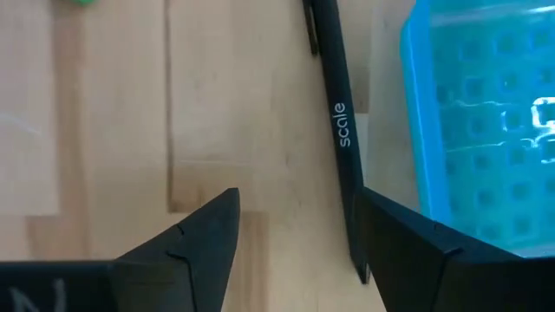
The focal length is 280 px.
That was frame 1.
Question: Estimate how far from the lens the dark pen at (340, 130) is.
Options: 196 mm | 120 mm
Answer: 120 mm

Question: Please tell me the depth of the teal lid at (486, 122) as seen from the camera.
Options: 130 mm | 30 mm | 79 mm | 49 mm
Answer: 130 mm

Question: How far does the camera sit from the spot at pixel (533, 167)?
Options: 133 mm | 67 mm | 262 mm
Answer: 133 mm

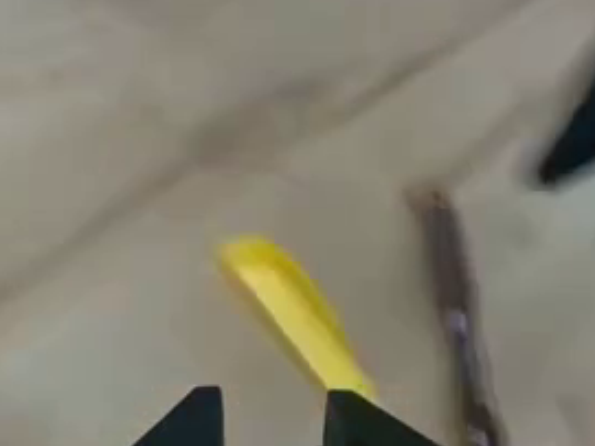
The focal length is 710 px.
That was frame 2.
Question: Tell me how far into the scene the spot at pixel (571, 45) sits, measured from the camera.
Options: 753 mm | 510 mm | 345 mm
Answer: 345 mm

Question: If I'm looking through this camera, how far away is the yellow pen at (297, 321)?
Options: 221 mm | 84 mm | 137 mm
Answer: 221 mm

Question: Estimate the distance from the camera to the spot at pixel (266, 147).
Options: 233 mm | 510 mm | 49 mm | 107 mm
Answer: 233 mm

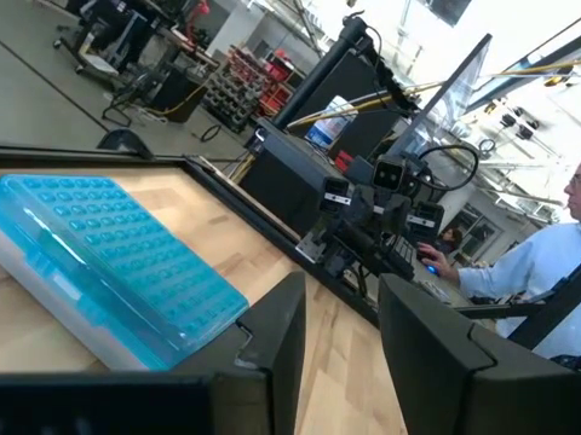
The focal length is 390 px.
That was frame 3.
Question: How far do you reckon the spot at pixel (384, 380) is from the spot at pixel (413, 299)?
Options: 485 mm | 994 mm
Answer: 485 mm

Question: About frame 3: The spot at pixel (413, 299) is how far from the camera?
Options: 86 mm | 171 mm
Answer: 86 mm

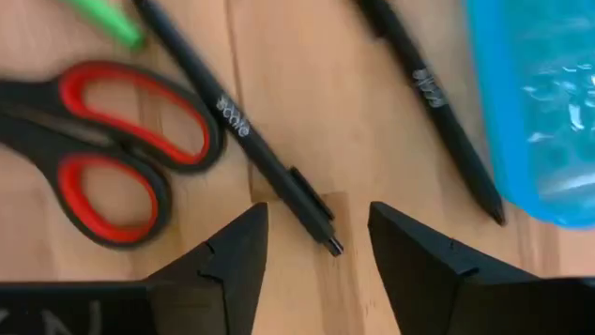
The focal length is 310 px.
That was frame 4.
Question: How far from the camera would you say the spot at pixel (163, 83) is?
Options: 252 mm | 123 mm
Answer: 123 mm

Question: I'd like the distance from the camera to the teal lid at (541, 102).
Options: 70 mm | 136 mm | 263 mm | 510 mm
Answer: 136 mm

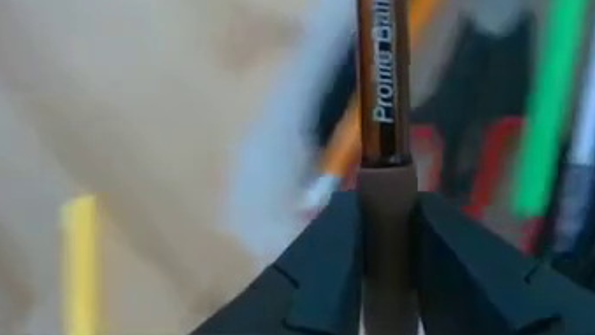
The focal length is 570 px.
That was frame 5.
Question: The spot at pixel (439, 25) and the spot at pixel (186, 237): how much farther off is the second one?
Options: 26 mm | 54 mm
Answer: 54 mm

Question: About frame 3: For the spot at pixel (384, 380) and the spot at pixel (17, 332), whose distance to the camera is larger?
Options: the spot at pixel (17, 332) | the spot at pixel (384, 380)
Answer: the spot at pixel (384, 380)

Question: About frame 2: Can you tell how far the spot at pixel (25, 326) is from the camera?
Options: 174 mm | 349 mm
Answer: 174 mm

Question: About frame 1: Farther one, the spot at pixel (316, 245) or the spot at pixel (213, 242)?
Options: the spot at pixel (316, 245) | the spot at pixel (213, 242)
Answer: the spot at pixel (316, 245)

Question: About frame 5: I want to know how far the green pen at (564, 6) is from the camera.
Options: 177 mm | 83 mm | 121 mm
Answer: 177 mm

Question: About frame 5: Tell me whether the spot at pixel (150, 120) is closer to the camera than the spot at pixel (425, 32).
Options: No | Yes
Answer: No

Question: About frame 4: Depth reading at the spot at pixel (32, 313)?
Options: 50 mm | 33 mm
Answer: 33 mm

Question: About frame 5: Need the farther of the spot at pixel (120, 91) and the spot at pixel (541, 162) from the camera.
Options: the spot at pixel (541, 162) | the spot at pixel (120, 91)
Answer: the spot at pixel (120, 91)

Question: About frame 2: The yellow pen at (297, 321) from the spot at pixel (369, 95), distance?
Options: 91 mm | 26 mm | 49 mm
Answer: 91 mm

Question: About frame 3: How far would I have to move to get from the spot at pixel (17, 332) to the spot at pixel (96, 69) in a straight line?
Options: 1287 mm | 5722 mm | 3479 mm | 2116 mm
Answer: 3479 mm

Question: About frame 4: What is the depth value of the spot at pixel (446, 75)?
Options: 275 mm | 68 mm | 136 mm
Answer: 136 mm

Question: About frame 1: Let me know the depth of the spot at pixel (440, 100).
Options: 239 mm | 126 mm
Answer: 126 mm

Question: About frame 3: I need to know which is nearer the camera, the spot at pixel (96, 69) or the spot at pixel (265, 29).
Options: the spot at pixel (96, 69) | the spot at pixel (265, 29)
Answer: the spot at pixel (96, 69)

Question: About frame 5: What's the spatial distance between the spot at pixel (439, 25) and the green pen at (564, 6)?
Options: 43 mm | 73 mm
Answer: 43 mm

